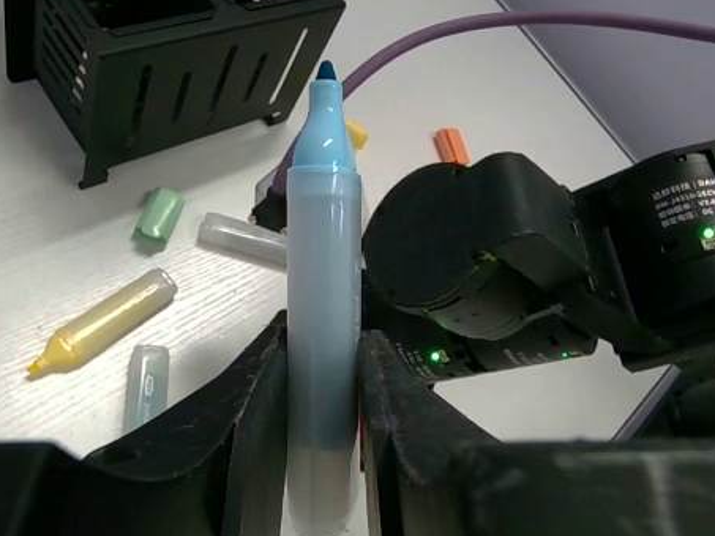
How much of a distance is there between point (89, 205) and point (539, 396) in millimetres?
379

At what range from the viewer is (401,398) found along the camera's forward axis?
0.097 meters

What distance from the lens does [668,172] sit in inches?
9.43

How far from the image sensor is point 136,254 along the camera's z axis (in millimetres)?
418

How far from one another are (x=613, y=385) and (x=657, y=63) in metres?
0.417

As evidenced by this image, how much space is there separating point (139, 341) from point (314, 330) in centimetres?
29.9

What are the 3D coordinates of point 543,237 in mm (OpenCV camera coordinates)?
(61, -10, 202)

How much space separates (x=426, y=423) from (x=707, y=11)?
0.771 m

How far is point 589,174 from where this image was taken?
696 mm

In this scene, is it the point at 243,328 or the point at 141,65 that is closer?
the point at 141,65

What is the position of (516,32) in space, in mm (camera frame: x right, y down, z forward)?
(199, -295, 772)

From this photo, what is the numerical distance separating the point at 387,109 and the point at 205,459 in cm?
55.9

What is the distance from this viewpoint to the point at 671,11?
70.9 centimetres

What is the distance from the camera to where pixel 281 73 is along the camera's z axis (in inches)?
18.02

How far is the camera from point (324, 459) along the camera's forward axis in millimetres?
121

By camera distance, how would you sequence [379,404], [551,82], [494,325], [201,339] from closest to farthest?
[379,404], [494,325], [201,339], [551,82]

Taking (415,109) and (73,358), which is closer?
(73,358)

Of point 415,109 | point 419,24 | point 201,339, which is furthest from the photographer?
point 419,24

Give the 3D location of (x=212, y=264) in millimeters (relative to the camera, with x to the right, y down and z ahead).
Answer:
(-104, -3, 440)

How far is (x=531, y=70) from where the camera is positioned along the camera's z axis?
29.29 inches

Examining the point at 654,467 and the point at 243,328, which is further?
the point at 243,328

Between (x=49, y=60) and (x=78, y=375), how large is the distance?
8.06 inches

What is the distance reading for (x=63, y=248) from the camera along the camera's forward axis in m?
0.397
